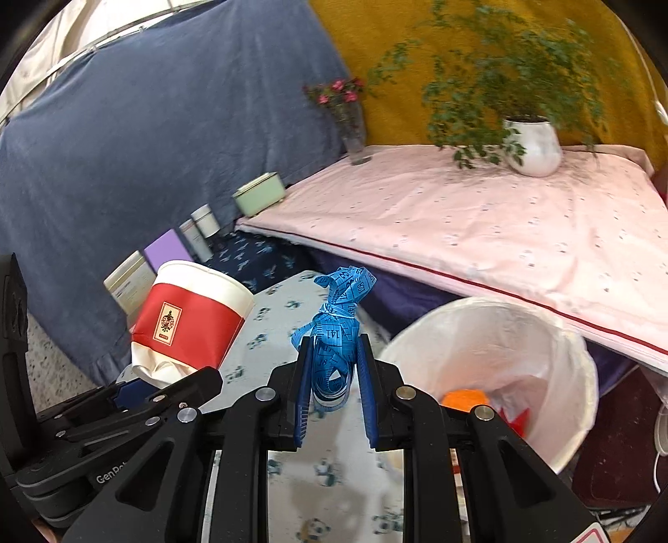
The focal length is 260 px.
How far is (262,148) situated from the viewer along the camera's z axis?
0.982 m

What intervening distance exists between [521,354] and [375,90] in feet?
3.475

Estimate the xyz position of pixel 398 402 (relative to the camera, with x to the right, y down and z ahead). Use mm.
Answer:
(20, 38, 74)

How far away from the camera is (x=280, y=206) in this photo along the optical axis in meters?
0.923

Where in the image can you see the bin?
(560, 355)

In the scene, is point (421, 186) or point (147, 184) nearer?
point (421, 186)

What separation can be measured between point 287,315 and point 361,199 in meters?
0.385

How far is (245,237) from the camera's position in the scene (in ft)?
3.359

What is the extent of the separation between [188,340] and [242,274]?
677 mm

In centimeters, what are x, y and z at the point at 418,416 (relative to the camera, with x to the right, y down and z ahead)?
(2.4, 4.0, 6.6)

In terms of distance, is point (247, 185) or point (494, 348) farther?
point (247, 185)

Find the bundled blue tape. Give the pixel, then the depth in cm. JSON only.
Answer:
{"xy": [338, 334], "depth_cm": 12.0}

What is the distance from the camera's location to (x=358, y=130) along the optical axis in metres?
0.994

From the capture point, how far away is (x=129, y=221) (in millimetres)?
773

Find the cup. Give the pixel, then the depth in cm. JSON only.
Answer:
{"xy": [187, 326], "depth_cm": 14.0}

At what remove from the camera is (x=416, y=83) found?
704 mm

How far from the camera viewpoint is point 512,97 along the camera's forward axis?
15.73 inches

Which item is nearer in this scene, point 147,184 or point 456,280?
point 456,280

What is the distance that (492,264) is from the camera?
29.8 centimetres

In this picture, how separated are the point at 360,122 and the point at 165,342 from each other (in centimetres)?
114.1
